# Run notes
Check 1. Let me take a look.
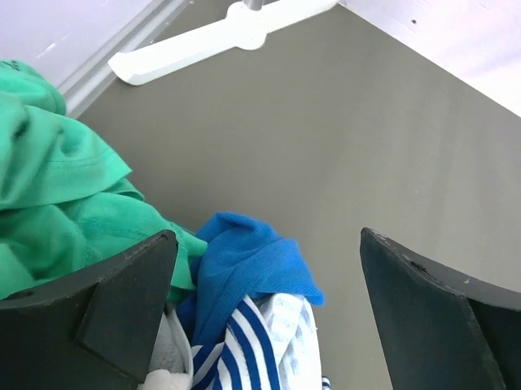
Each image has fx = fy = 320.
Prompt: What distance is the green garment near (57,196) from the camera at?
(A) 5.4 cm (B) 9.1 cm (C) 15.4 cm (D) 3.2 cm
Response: (C)

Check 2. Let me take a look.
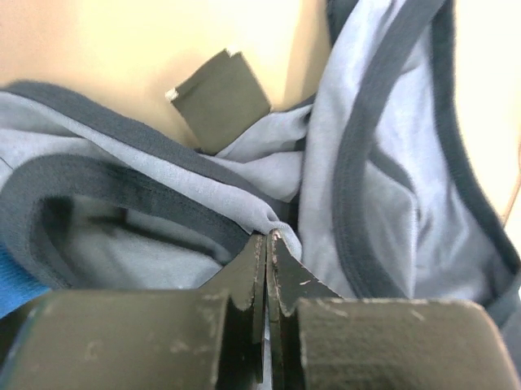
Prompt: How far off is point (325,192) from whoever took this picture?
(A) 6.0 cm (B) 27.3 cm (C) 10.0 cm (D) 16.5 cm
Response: (D)

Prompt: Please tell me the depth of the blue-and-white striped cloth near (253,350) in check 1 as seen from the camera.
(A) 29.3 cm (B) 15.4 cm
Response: (B)

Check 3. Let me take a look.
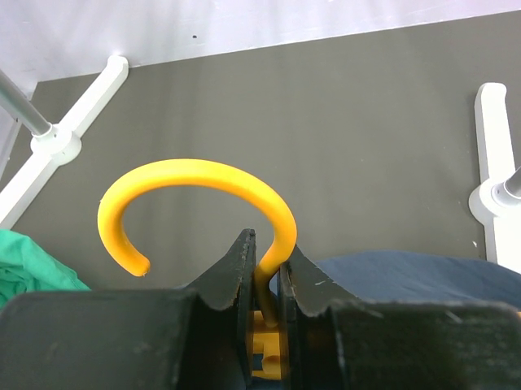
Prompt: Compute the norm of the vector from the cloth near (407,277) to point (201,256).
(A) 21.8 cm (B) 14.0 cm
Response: (A)

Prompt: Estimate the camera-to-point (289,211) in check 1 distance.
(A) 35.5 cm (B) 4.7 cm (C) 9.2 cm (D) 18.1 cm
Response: (A)

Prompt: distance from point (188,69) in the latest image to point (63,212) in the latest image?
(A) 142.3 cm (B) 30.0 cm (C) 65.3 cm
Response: (B)

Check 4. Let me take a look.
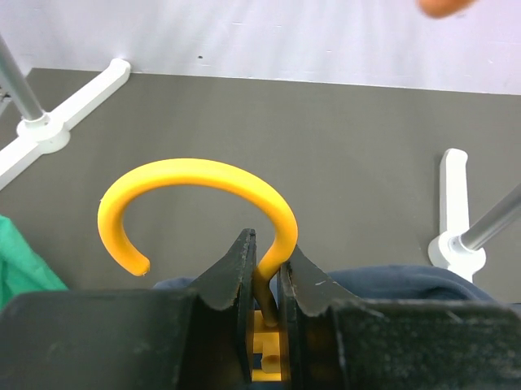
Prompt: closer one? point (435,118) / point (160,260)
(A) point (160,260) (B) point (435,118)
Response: (A)

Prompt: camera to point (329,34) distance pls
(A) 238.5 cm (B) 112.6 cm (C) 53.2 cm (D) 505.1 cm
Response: (C)

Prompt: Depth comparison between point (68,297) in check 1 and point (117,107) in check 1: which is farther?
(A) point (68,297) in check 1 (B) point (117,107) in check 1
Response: (B)

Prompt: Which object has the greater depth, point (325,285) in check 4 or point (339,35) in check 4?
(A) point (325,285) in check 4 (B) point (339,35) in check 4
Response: (B)

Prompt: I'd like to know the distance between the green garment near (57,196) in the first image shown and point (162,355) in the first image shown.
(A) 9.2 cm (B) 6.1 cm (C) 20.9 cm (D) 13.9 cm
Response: (A)

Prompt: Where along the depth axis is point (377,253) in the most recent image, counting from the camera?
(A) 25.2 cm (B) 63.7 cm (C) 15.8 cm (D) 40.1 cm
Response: (D)

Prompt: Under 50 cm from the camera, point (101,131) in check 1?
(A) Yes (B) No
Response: (A)

